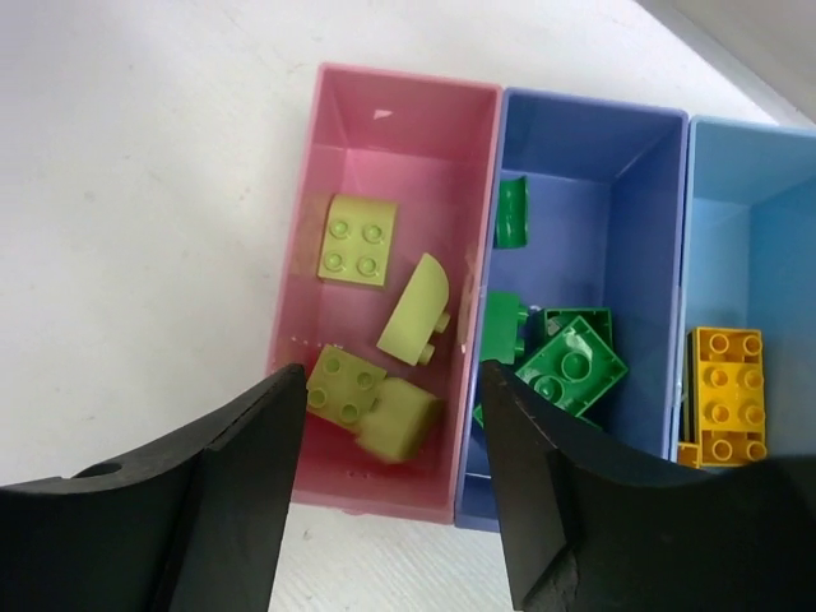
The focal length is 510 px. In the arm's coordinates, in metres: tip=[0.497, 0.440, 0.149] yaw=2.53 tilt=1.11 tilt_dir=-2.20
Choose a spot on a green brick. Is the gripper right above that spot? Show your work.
Green brick: at (574, 369)
Where the gripper would land: (394, 392)
Gap right in the picture ≈ 0.077 m
Gap up in the picture ≈ 0.008 m
Picture right, in the arm's axes = (cos(yaw), sin(yaw)) = (cos(2.53), sin(2.53)) = (-0.819, 0.574)
Picture up, in the arm's axes = (-sin(yaw), cos(yaw)) = (-0.574, -0.819)
Move = gap right * picture right + gap up * picture up = 0.077 * (-0.819, 0.574) + 0.008 * (-0.574, -0.819) = (-0.068, 0.038) m
New position = tip + move = (0.497, 0.440) + (-0.068, 0.038) = (0.429, 0.478) m
Distance to move = sqrt((-0.068)^2 + 0.038^2) = 0.078 m
Lined up (within 0.02 m)? 0.078 >= 0.02, so no
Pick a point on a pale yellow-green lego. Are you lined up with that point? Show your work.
Pale yellow-green lego: at (421, 315)
Where the gripper would land: (394, 392)
Gap right in the picture ≈ 0.012 m
Gap up in the picture ≈ 0.033 m
Picture right, in the arm's axes = (cos(yaw), sin(yaw)) = (cos(2.53), sin(2.53)) = (-0.819, 0.574)
Picture up, in the arm's axes = (-sin(yaw), cos(yaw)) = (-0.574, -0.819)
Move = gap right * picture right + gap up * picture up = 0.012 * (-0.819, 0.574) + 0.033 * (-0.574, -0.819) = (-0.029, -0.020) m
New position = tip + move = (0.497, 0.440) + (-0.029, -0.020) = (0.468, 0.420) m
Distance to move = sqrt((-0.029)^2 + (-0.020)^2) = 0.035 m
Lined up (within 0.02 m)? 0.035 >= 0.02, so no
